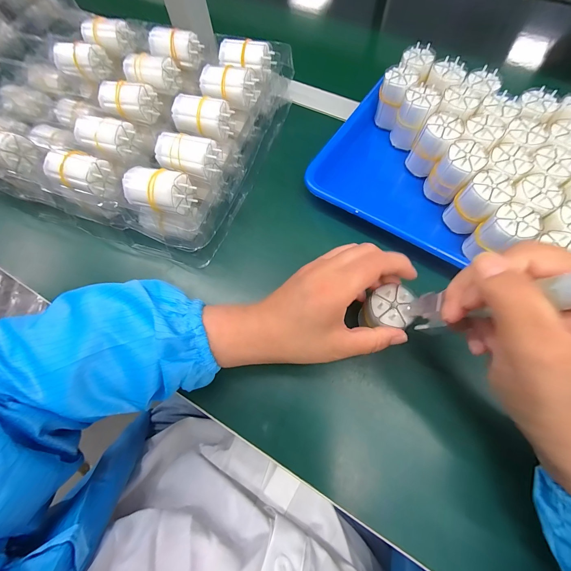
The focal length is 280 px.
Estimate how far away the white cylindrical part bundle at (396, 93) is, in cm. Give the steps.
Edge pixels: (408, 67), (376, 125)
Real size ≈ 8.2 cm
Size in pixels = √((408 − 376)² + (125 − 67)²) = 66 px
Depth = focal length × real size / size in pixels = 280 × 8.2 / 66 = 34.8 cm
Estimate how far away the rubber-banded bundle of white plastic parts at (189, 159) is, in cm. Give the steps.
Edge pixels: (155, 143), (223, 164)
Real size ≈ 7.3 cm
Size in pixels = √((223 − 155)² + (164 − 143)²) = 71 px
Depth = focal length × real size / size in pixels = 280 × 7.3 / 71 = 28.8 cm
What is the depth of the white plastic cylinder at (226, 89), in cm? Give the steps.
Edge pixels: (201, 71), (258, 96)
Real size ≈ 7.1 cm
Size in pixels = √((258 − 201)² + (96 − 71)²) = 62 px
Depth = focal length × real size / size in pixels = 280 × 7.1 / 62 = 32.1 cm
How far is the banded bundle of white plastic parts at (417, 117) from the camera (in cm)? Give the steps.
Edge pixels: (427, 85), (399, 149)
Real size ≈ 8.2 cm
Size in pixels = √((427 − 399)² + (149 − 85)²) = 70 px
Depth = focal length × real size / size in pixels = 280 × 8.2 / 70 = 32.8 cm
